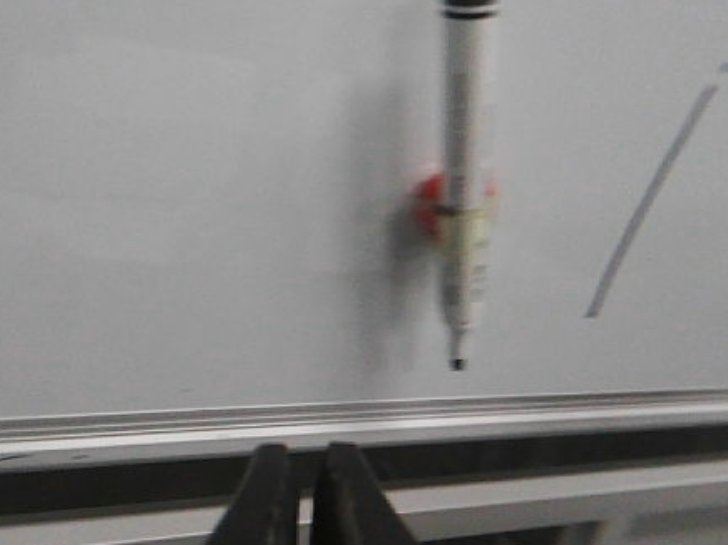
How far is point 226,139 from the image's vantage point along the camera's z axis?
23.8cm

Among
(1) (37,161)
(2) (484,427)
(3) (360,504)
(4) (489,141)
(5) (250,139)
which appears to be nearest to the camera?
(3) (360,504)

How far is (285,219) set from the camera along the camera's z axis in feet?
0.851

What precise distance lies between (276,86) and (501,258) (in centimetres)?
11.2

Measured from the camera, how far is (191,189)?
24.1 centimetres

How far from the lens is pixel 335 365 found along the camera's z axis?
0.974 ft

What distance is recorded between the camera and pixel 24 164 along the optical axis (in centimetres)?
21.8

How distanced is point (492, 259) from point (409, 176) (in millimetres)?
53

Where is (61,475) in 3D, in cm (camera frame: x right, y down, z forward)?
(-10.2, 6.9, 27.5)

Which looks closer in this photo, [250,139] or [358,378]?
[250,139]

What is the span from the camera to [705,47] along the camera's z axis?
0.297 metres

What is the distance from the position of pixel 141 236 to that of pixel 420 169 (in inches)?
3.66

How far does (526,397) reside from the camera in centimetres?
34.7

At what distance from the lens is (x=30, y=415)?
0.255 meters

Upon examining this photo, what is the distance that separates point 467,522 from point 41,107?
25.3 cm

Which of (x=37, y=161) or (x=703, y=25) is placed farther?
(x=703, y=25)

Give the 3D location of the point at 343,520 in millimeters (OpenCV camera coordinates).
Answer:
(-2, 27, 90)

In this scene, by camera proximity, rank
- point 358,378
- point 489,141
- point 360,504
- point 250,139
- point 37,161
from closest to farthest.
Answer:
point 360,504 < point 37,161 < point 250,139 < point 489,141 < point 358,378

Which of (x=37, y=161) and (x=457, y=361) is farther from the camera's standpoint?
(x=457, y=361)

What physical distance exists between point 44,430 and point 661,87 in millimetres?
238

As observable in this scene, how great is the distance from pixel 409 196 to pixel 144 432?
119mm

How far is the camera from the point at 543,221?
0.304m

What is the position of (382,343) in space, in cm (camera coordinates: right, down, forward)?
(0.7, 2.6, 30.1)
